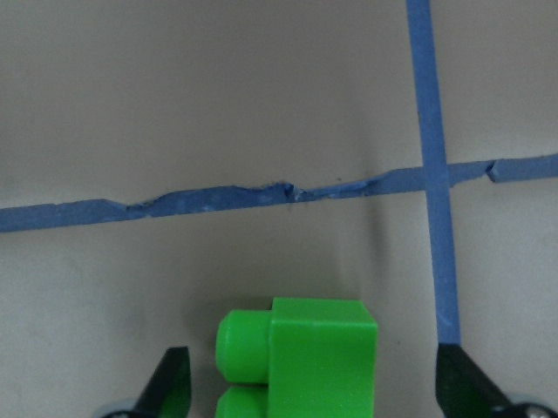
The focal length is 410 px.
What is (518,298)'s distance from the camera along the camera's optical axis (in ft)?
0.580

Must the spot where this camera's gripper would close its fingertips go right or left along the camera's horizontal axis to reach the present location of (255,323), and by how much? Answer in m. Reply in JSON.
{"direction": "left", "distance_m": 0.021}

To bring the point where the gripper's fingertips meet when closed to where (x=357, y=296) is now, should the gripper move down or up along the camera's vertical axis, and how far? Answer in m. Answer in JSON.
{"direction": "up", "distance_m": 0.020}

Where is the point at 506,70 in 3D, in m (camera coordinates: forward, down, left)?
(0.171, -0.059, -0.096)

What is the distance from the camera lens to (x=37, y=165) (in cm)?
17.2

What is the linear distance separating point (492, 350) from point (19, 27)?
0.806 ft

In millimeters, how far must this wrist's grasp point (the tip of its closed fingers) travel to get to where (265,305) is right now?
29

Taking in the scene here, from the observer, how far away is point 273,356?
142 mm

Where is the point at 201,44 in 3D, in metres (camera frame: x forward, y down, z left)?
(0.170, -0.069, 0.033)

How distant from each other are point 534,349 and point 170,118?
188 mm

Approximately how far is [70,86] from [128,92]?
2.5 centimetres

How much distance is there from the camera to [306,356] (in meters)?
0.141

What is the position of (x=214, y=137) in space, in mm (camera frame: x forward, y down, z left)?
(172, -31, 28)

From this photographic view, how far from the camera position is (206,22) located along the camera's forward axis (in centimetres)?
16.9

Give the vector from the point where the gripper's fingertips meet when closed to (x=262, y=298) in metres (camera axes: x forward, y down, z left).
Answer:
(0.016, -0.019, 0.020)

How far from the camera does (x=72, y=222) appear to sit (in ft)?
0.568

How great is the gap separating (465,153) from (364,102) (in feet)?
0.159

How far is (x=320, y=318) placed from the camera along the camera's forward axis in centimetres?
14.6

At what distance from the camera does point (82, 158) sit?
6.76 inches

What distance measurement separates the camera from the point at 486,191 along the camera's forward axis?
0.571ft

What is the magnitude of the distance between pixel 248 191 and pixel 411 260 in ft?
0.251

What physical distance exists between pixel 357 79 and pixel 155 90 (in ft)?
0.278
